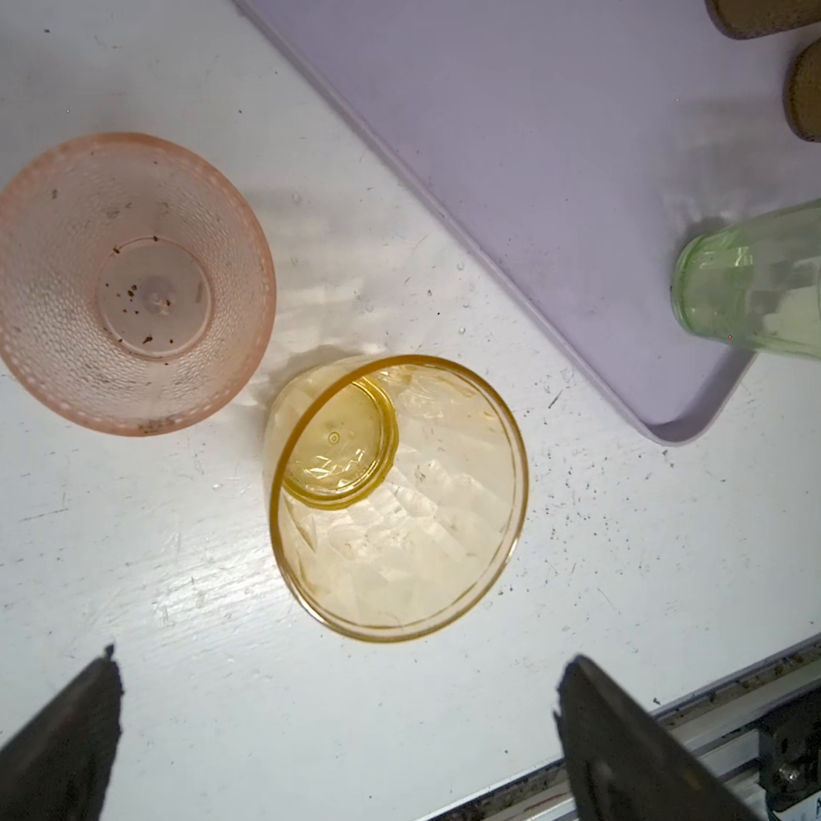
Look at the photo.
To remove the frosted tumbler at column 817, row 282 from the shot by discarding one half, left or right, which half goes?
right
During a right-to-left gripper sweep in the camera's view, is the frosted tumbler reached after or before the gripper's present spot?
before
